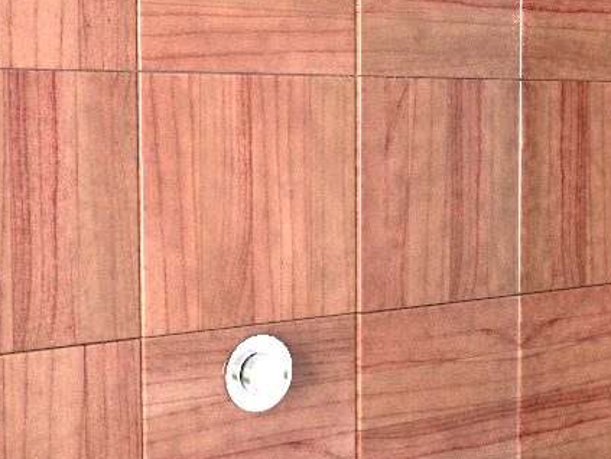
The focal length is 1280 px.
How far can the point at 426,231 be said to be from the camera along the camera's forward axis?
1777mm

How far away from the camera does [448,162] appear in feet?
5.87

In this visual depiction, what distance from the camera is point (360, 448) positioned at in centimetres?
174

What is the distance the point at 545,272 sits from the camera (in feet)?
6.03

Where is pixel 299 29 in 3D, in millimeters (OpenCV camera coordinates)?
(-7, -257, 1644)

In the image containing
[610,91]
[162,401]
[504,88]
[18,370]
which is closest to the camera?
[18,370]

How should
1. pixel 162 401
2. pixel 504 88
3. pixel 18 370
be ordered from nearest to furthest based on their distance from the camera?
pixel 18 370 < pixel 162 401 < pixel 504 88

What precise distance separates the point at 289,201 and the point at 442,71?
0.30 meters

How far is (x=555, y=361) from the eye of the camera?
1.83 m

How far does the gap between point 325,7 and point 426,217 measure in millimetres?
326

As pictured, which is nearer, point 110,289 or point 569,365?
point 110,289

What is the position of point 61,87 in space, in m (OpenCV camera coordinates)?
(-0.28, -0.16, 1.48)

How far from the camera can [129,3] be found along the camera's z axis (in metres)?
1.52

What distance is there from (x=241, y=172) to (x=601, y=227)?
0.51 meters

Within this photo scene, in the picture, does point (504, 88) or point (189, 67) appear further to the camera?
point (504, 88)

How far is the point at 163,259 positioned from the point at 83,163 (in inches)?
6.1

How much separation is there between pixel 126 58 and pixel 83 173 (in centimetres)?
15

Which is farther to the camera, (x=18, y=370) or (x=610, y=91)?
(x=610, y=91)

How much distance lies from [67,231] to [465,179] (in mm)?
596

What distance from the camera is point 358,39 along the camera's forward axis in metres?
1.69

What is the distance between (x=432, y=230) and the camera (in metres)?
1.78

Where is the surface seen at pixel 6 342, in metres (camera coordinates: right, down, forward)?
(-0.33, 0.13, 1.46)

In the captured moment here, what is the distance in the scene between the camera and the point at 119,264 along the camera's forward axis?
5.03ft
